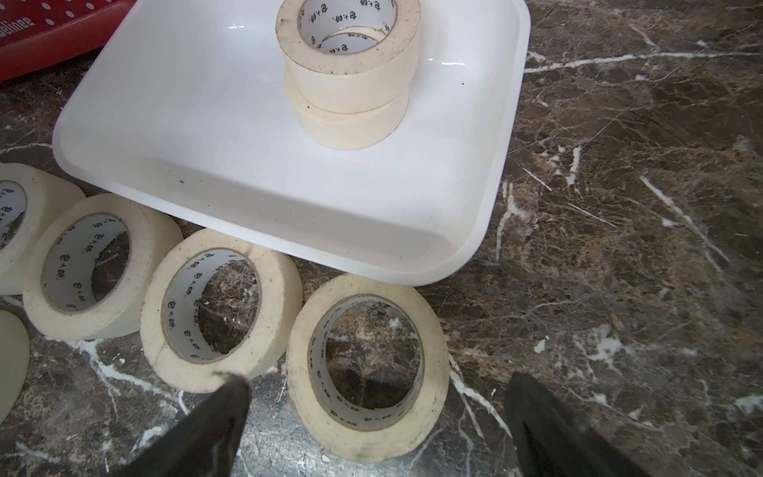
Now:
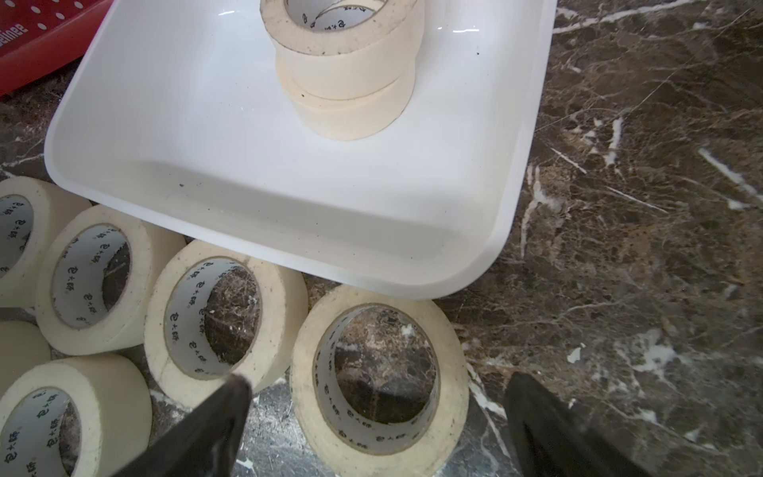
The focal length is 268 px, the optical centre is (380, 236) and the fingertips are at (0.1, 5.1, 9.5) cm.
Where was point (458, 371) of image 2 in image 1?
[440, 355]
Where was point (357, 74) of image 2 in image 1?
[359, 92]
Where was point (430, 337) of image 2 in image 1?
[416, 326]
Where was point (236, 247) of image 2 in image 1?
[244, 236]
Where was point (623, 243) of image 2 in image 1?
[581, 251]
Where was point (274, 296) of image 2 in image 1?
[273, 286]
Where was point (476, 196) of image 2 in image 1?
[458, 205]
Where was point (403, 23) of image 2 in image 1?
[402, 53]
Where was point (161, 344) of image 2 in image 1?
[157, 329]
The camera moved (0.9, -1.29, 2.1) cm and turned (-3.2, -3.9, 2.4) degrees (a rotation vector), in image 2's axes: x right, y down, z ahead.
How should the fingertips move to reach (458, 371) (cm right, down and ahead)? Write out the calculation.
Match in image 1: (440, 355)
Lens distortion: small
Corrected for the turn = (440, 355) rotated by (3.2, 3.9, -2.4) degrees = (463, 337)
Disparity in y = 337 - 371 = -34 px
Pixels from centre = 337 - 236 = 101 px
Depth = (focal length * move down - pixels from centre * move ahead) / disparity = (268 * (-1.29) - 101 * 2.1) / (-34) = (-345.72 - 212.1) / (-34) = -557.82 / (-34) = 16.4 cm
Right of the camera ~ 4.8 cm
Down from the camera ~ 7.7 cm
Offset = (right, down, depth) - fingertips = (4.8, 7.7, 16.4) - (0.1, 5.1, 9.5) = (4.7, 2.6, 6.9) cm
Is that point where the fingertips would close? no
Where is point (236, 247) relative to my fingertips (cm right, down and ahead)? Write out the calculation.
Match in image 1: (244, 236)
Lens distortion: small
Corrected for the turn = (244, 236) rotated by (3.2, 3.9, -2.4) degrees = (266, 226)
Disparity in x = 266 - 236 = 30 px
Pixels from centre = 266 - 380 = -114 px
Depth = (focal length * move right - pixels from centre * move ahead) / disparity = (268 * 0.9 - (-114) * 2.1) / 30 = (241.2 - (-239.4)) / 30 = 480.6 / 30 = 16.0 cm
Right of the camera = (x - centre x) * depth / focal length = (236 - 380) * 16.0 / 268 = -8.6 cm
Down from the camera = (y - centre y) * depth / focal length = (247 - 236) * 16.0 / 268 = 0.7 cm
Offset = (right, down, depth) - fingertips = (-8.6, 0.7, 16.0) - (0.1, 5.1, 9.5) = (-8.7, -4.4, 6.5) cm
Is that point where the fingertips would close? no
